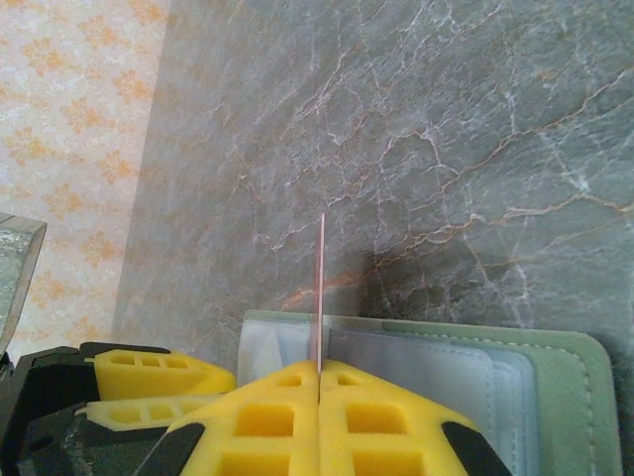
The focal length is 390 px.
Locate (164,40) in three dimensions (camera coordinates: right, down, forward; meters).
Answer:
(-0.253, -0.316, 0.623)

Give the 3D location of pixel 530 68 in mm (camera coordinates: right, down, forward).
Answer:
(52, -41, 95)

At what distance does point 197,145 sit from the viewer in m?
0.342

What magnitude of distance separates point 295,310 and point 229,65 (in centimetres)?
22.3

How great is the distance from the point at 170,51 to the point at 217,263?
43.3 centimetres

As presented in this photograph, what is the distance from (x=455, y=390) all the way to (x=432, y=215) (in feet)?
0.156

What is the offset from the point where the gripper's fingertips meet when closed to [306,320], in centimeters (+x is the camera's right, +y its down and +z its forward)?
(-0.6, -0.1, 6.1)

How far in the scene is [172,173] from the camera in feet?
1.344

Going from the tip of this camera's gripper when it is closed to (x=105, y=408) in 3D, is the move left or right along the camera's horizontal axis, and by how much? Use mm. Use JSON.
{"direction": "left", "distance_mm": 72}

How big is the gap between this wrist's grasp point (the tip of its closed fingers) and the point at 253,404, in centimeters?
2.6

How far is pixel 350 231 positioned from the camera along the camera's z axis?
14.4 centimetres

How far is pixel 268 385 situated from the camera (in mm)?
78

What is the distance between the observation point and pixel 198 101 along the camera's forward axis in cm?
36.8

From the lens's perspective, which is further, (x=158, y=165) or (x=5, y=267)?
(x=158, y=165)

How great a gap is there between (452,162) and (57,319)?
697 mm

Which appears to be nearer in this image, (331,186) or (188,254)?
(331,186)

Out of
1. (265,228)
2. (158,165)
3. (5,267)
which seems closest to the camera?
(5,267)

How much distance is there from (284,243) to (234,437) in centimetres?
12.6

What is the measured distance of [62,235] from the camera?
2.007 ft

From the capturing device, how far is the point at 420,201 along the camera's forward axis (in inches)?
4.63

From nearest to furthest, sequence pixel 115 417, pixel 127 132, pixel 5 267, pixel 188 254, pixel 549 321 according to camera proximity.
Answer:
pixel 549 321
pixel 5 267
pixel 115 417
pixel 188 254
pixel 127 132

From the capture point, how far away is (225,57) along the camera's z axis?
31.7 cm

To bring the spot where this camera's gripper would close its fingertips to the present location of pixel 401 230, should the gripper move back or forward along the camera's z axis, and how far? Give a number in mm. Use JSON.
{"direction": "forward", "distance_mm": 29}

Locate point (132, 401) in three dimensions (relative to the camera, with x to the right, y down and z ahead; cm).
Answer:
(-6.7, 5.9, 13.6)

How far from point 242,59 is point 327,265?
0.647 feet

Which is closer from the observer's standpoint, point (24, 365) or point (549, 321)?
point (549, 321)

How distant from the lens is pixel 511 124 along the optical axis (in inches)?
3.80
